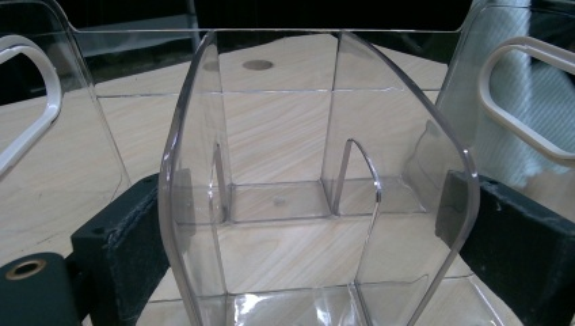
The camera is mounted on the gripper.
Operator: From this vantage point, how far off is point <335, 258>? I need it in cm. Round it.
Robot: about 20 cm
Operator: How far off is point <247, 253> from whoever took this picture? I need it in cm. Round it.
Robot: about 20 cm
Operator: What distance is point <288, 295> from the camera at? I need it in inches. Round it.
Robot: about 7 in
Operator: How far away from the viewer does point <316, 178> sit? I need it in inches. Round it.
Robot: about 10 in
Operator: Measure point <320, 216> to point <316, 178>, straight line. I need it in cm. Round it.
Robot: about 4 cm
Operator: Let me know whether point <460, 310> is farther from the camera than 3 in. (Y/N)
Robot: Y
